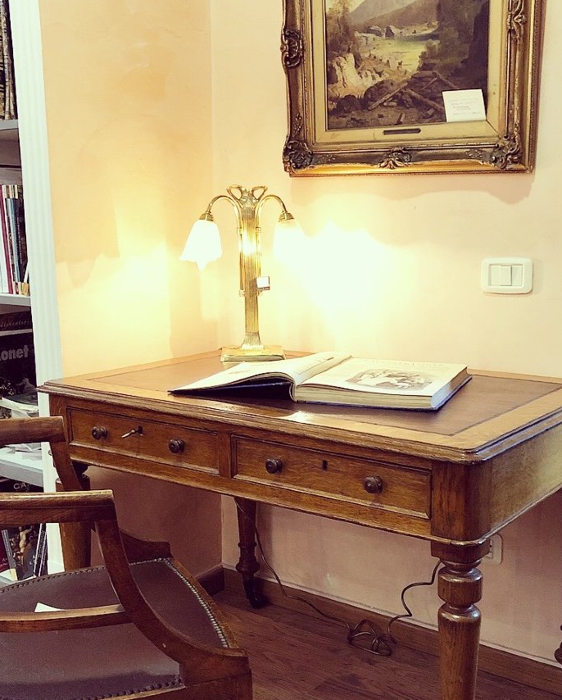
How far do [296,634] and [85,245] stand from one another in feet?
4.00

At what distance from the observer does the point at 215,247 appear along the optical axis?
207cm

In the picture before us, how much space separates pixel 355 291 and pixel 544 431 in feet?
2.65

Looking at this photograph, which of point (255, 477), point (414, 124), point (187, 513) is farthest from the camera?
point (187, 513)

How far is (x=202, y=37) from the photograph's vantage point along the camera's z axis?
7.74 feet

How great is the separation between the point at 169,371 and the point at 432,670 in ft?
3.39

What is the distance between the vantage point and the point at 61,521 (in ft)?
3.57

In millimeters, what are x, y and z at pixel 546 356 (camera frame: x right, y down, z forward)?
(622, 16, 1893)

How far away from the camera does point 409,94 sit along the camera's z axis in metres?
1.98

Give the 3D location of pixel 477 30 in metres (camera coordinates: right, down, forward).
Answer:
(0.45, -0.73, 1.86)

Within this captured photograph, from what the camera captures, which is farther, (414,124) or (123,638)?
(414,124)

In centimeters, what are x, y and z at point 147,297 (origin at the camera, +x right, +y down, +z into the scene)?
(-37, -15, 228)

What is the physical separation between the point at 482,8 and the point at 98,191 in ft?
3.40

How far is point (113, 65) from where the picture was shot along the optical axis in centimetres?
214

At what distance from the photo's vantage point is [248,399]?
67.4 inches

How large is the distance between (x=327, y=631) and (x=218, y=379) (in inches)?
37.6

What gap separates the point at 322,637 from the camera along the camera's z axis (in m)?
2.28

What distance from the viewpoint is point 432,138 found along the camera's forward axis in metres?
1.96

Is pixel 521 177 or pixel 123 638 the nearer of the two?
pixel 123 638

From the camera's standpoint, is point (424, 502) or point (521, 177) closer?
point (424, 502)

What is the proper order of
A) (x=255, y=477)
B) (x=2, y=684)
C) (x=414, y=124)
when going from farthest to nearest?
(x=414, y=124) > (x=255, y=477) > (x=2, y=684)

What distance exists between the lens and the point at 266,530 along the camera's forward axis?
2.50 m

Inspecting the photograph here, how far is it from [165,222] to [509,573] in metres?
1.32
